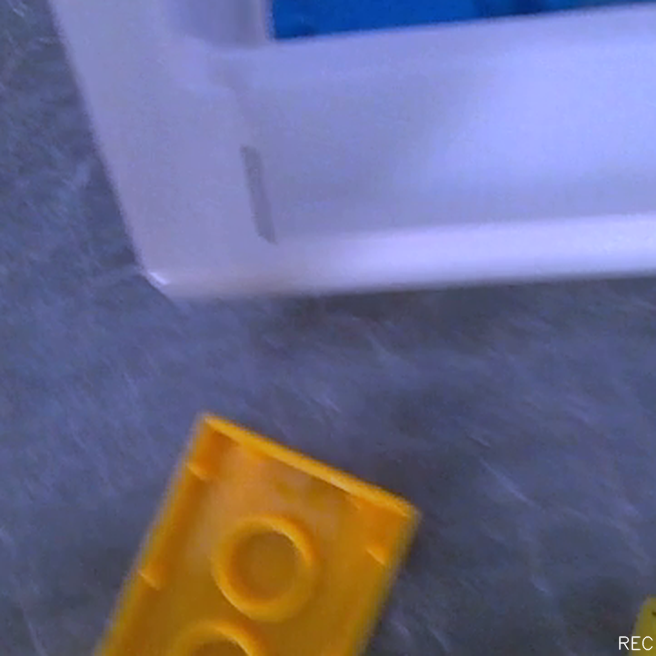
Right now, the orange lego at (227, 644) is 12 millimetres from the gripper tips.
